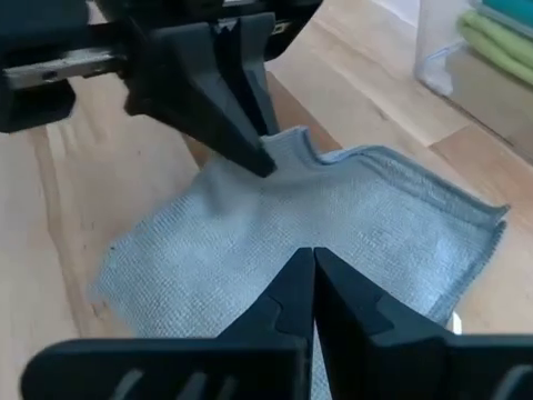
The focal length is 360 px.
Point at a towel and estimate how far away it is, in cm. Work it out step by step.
Pixel: (353, 201)
Edge pixels: (117, 239), (501, 219)
Size in the image = √((501 − 117)² + (239 − 219)²) = 385 px
True size ≈ 21.5 cm
Distance = focal length × true size ÷ size in the image = 360 × 21.5 ÷ 385 = 20.1 cm
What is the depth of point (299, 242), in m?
0.197
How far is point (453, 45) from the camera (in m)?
0.294
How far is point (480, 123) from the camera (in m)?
0.240
